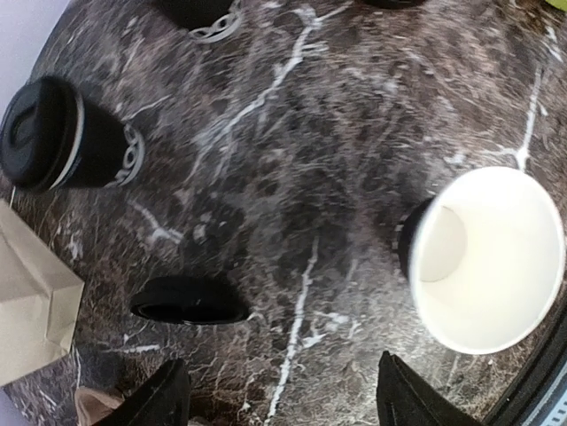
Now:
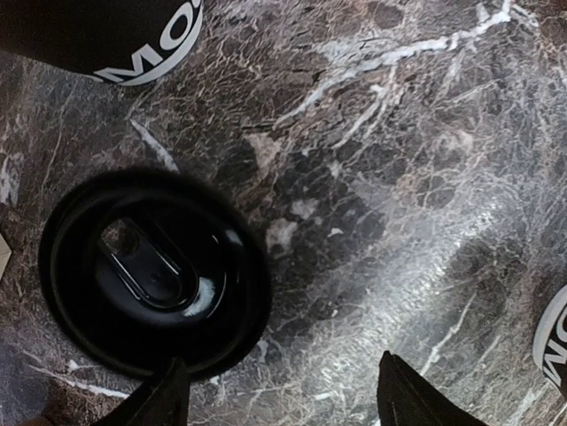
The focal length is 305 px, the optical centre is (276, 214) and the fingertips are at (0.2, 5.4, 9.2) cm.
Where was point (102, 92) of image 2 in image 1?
[112, 191]
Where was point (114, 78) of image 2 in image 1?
[113, 186]
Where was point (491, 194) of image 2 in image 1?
[305, 175]
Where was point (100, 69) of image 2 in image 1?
[105, 184]
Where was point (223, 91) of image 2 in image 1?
[161, 176]
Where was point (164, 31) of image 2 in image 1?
[124, 160]
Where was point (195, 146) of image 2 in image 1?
[156, 203]
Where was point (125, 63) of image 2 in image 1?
[114, 179]
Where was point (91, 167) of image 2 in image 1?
[116, 226]
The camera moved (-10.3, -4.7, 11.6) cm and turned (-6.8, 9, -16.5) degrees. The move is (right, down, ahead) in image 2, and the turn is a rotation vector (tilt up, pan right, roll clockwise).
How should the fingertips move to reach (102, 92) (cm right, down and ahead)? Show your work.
In image 1: (112, 191)
Lens distortion: too large to triangulate
Estimated depth ≈ 12.1 cm
Right of the camera ≈ -8.3 cm
Down from the camera ≈ -5.8 cm
From the fingertips = (right, down, depth) - fingertips = (-8.3, -5.8, 12.1) - (0.2, 5.4, 9.2) = (-8.5, -11.2, 2.9) cm
If I closed now, would that point be between the fingertips? no
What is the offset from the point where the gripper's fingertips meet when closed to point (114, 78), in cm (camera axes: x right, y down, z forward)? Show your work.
In image 1: (113, 186)
Lens distortion: too large to triangulate
Estimated depth ≈ 10.0 cm
Right of the camera ≈ -6.3 cm
Down from the camera ≈ -5.3 cm
From the fingertips = (right, down, depth) - fingertips = (-6.3, -5.3, 10.0) - (0.2, 5.4, 9.2) = (-6.5, -10.7, 0.8) cm
If I closed now, would that point be between the fingertips? no
